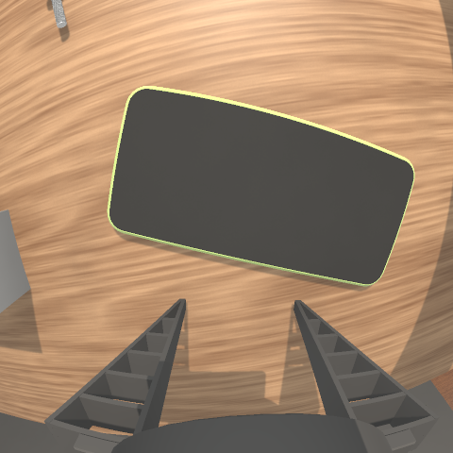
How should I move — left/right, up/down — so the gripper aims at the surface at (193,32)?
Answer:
left: 25 mm, then up: 146 mm
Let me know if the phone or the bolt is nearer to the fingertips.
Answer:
the phone
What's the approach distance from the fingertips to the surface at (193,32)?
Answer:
roughly 5 mm
